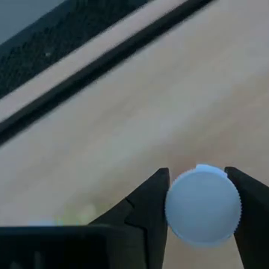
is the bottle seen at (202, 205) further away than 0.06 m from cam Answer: Yep
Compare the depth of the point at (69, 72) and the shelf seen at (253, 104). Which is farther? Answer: The point at (69, 72)
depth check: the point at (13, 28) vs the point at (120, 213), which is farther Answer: The point at (13, 28)
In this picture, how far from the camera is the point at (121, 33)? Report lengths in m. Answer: 0.176 m
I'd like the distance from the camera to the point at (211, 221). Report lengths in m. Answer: 0.076 m
